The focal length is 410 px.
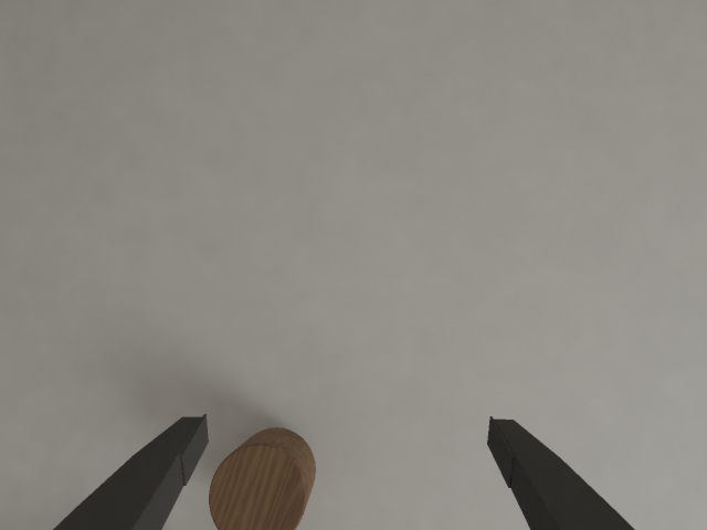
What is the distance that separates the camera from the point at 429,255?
0.264 metres

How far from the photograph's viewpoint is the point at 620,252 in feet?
0.860

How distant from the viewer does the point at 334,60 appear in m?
0.294

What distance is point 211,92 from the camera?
0.952 feet

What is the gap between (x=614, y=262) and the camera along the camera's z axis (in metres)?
0.261

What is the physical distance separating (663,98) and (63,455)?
0.454 meters

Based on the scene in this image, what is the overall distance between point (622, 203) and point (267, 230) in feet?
0.772

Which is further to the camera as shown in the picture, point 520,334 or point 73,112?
point 73,112

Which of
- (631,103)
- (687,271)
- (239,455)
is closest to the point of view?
(239,455)

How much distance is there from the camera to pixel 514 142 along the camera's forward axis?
0.914ft

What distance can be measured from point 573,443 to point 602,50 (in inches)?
10.61

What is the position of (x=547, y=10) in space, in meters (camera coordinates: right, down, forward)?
(0.143, -0.188, 0.300)

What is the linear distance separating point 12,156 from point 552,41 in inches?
15.41

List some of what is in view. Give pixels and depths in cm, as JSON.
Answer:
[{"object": "cylinder", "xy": [263, 483], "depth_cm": 19.8}]

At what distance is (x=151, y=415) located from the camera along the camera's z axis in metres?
0.246

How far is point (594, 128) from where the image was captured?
280mm

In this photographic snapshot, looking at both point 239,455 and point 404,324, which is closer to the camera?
point 239,455

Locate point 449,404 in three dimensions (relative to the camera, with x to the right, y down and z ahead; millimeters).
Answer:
(58, 84, 245)
